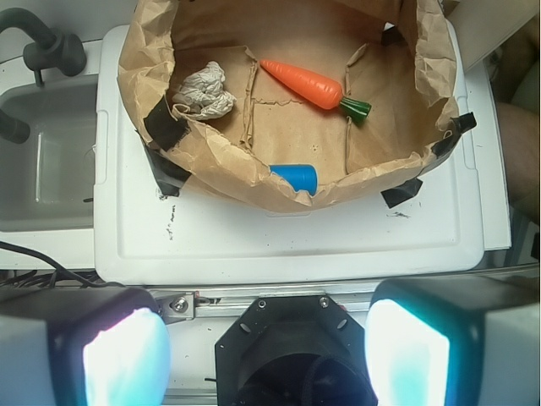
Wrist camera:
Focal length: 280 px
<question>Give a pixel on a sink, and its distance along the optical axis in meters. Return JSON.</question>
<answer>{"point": [51, 169], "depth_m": 0.330}</answer>
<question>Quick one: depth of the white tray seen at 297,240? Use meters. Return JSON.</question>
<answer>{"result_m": 0.282}</answer>
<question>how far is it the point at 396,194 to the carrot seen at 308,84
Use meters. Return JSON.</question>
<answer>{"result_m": 0.142}</answer>
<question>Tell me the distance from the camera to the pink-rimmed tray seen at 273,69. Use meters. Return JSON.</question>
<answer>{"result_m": null}</answer>
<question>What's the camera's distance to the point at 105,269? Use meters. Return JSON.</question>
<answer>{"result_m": 0.282}</answer>
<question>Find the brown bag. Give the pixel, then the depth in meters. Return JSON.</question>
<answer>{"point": [254, 182], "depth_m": 0.168}</answer>
